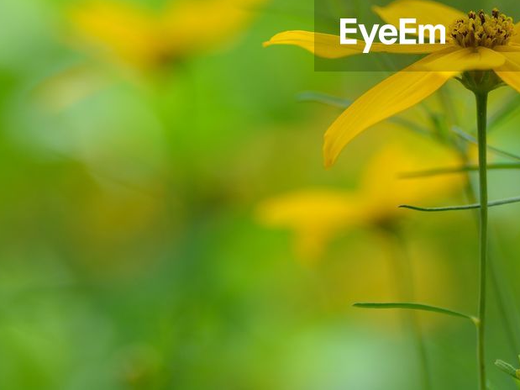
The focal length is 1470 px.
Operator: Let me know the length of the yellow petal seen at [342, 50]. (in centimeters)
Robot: 2.2cm
